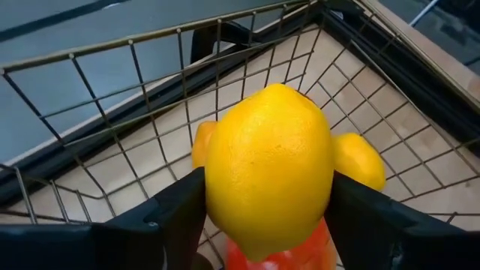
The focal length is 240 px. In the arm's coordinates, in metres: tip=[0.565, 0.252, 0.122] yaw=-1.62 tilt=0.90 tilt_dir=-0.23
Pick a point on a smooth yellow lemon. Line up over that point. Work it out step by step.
Smooth yellow lemon: at (268, 178)
Going straight down, the gripper lands at: (264, 179)
Offset right in the image ~ -0.008 m
Offset up in the image ~ -0.011 m
Image right, in the arm's axes = (cos(yaw), sin(yaw)) = (cos(-1.62), sin(-1.62)) = (-0.049, -0.999)
Image up, in the arm's axes = (-sin(yaw), cos(yaw)) = (0.999, -0.049)
Move = offset right * image right + offset up * image up = -0.008 * (-0.049, -0.999) + (-0.011) * (0.999, -0.049) = (-0.011, 0.009) m
Target = tip + move = (0.565, 0.252) + (-0.011, 0.009) = (0.554, 0.261) m
Distance to move = sqrt((-0.011)**2 + 0.009**2) = 0.014 m
Lined up before moving (within 0.02 m)? 0.014 < 0.02, so yes
